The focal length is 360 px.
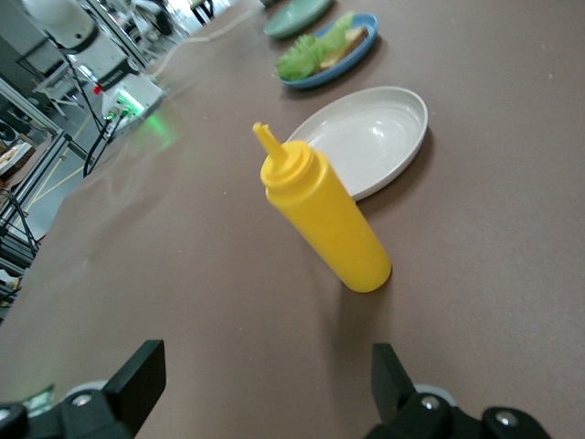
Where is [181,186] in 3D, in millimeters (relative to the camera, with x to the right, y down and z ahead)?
(-205, -63, 641)

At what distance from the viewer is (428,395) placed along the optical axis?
0.348ft

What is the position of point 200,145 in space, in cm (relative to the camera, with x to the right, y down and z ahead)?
(-19.0, -15.2, 71.3)

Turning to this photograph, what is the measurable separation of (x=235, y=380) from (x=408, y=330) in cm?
16.3

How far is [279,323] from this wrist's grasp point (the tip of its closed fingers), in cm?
17.8

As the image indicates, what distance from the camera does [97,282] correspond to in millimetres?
580

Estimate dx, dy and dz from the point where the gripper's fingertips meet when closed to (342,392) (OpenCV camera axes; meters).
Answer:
(0.047, 0.070, 0.102)

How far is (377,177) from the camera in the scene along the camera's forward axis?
1.260 feet

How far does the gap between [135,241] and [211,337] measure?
0.305 meters

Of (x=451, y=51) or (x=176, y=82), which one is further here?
(x=176, y=82)

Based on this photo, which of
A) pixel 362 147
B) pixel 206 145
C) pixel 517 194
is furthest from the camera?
pixel 206 145

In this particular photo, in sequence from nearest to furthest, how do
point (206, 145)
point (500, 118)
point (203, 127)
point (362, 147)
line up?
point (500, 118) < point (362, 147) < point (206, 145) < point (203, 127)

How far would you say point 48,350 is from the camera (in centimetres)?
52.2

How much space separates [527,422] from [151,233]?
1.904ft

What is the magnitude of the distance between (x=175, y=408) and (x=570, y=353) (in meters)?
0.323

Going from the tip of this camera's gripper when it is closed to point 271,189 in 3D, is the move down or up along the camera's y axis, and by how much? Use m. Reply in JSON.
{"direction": "up", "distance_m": 0.079}

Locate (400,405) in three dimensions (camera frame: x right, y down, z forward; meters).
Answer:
(0.034, 0.059, 0.112)

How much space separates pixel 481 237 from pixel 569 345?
0.098m

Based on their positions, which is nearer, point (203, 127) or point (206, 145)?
point (206, 145)

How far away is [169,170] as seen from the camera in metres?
0.718

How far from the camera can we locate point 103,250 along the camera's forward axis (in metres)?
0.644

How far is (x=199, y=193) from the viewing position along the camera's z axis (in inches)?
23.21

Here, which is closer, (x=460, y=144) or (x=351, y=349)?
(x=351, y=349)

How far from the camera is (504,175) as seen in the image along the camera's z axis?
313 mm

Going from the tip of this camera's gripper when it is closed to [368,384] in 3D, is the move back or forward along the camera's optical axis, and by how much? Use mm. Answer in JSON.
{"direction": "forward", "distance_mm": 96}

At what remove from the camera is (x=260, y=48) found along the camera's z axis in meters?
0.918

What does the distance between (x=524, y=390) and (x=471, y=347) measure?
3.7 centimetres
